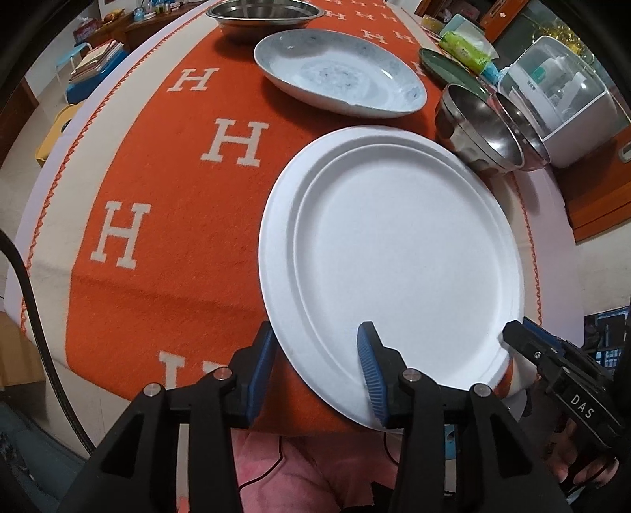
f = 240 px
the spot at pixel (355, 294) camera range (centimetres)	14.8
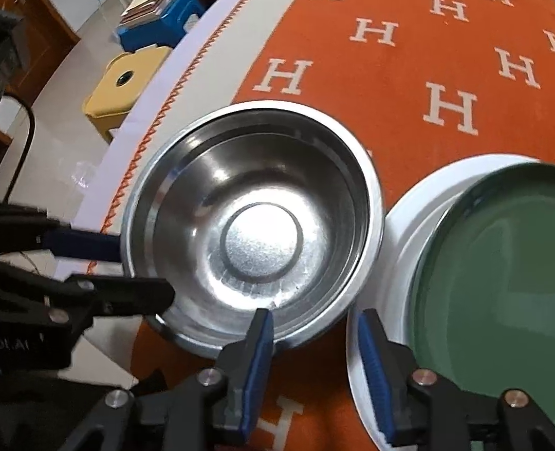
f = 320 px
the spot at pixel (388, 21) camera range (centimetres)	26.3
